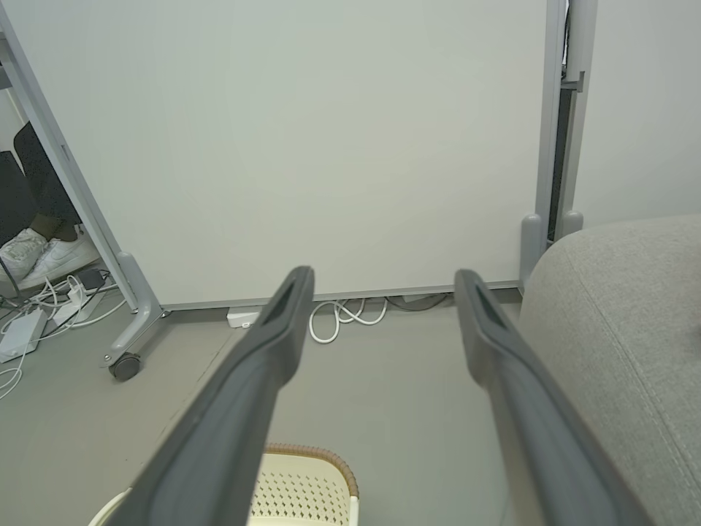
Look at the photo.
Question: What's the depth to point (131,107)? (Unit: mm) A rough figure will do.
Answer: Close to 729 mm.

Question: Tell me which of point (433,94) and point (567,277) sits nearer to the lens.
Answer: Point (567,277) sits closer.

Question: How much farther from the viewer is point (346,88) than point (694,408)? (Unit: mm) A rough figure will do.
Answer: It's 439 mm farther away.

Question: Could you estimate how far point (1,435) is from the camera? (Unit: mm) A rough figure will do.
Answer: It's about 807 mm away.

